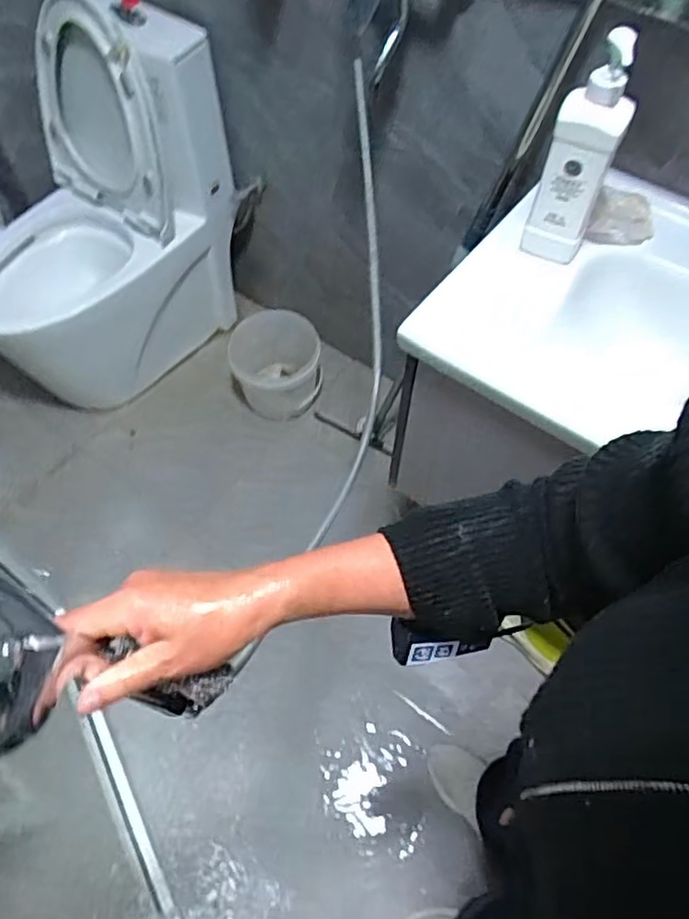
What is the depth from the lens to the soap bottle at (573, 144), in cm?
86.1
